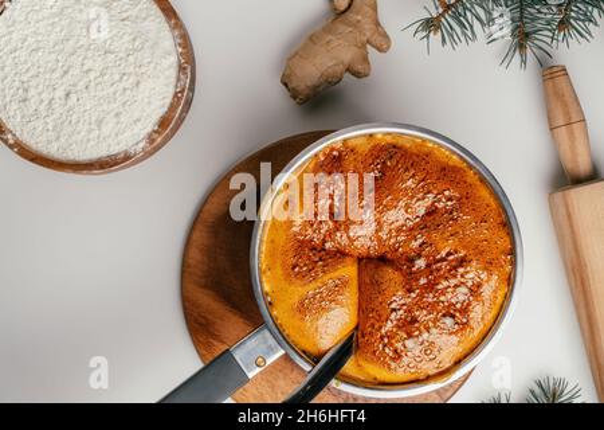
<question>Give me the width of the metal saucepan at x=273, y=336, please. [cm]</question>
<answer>~14.9 cm</answer>
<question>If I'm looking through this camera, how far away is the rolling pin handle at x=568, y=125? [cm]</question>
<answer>~74.3 cm</answer>
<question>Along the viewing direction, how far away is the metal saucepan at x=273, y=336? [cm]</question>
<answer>~66.6 cm</answer>
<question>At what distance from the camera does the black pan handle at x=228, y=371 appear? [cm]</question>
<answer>~65.9 cm</answer>
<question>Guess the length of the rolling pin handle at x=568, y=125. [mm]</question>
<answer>~82 mm</answer>
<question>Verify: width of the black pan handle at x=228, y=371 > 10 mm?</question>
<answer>Yes</answer>
